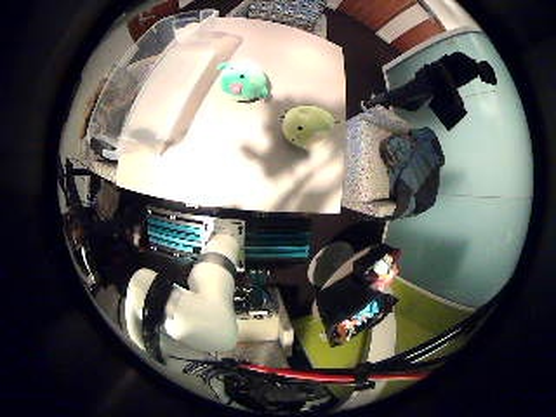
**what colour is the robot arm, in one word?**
white

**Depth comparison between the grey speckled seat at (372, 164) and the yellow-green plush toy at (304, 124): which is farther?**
grey speckled seat

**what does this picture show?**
a fisheye view looking down at a white table with two plush toys and a clear plastic container on it, with a white robot arm and some cables nearby.

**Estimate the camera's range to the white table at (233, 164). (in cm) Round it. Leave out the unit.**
34

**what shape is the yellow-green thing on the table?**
it's a rounded oval.

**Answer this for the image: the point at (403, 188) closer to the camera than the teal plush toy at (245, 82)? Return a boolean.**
false

